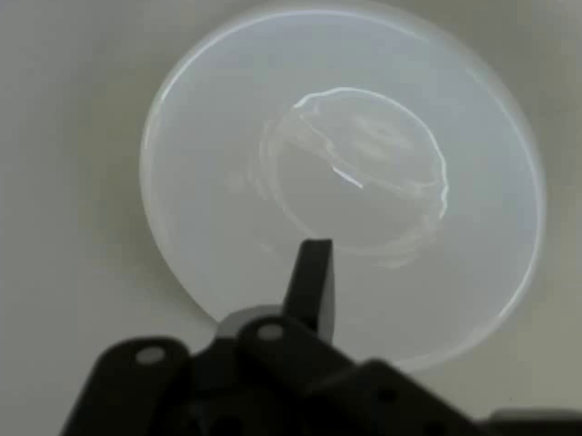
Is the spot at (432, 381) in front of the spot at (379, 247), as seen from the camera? nope
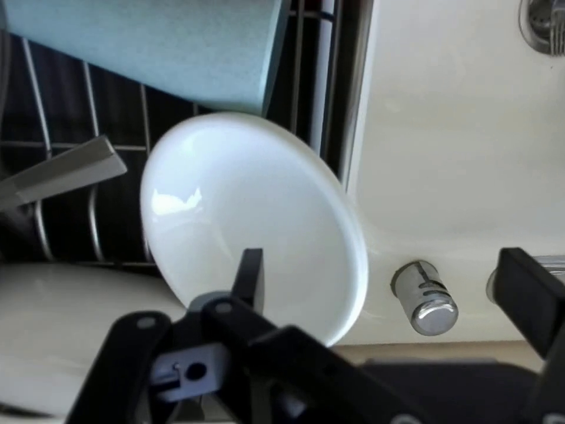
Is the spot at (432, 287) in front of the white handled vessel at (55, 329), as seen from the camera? nope
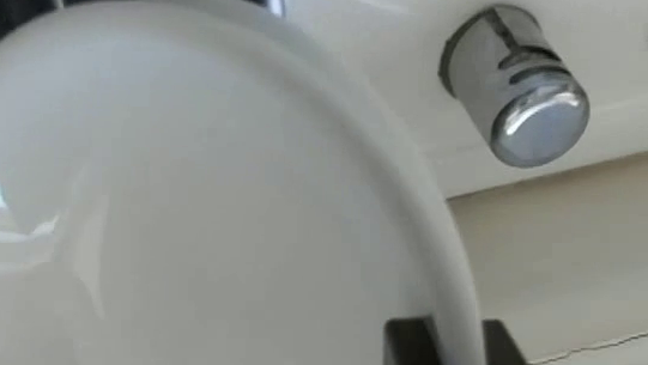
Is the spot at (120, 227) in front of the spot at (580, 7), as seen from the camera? yep
